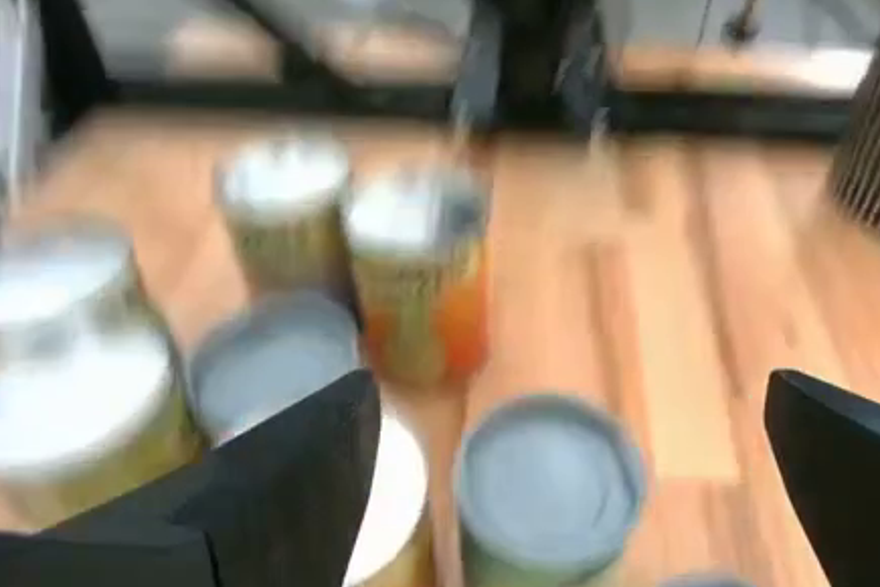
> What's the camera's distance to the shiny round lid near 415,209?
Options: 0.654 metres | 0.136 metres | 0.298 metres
0.298 metres
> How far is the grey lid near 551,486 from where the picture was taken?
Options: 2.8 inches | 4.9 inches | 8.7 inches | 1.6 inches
8.7 inches
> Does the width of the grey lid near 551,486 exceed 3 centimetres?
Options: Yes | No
Yes
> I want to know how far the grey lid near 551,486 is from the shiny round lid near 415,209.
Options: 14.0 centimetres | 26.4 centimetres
14.0 centimetres
